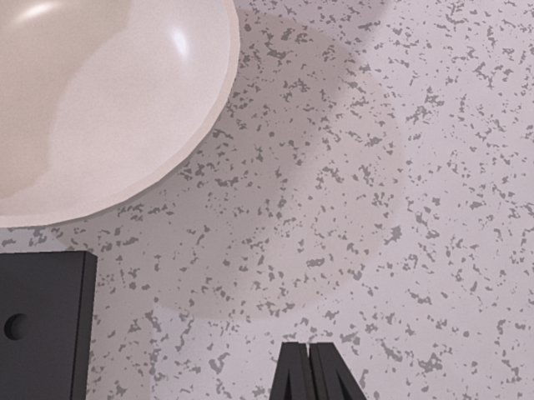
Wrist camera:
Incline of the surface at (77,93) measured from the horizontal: 0 deg
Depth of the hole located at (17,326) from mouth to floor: 4 millimeters
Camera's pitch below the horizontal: 71 deg
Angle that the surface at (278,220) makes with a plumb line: 90 deg
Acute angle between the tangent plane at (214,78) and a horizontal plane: 53 deg
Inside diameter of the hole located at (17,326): 7 millimeters
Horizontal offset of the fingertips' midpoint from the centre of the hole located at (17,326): 78 millimeters
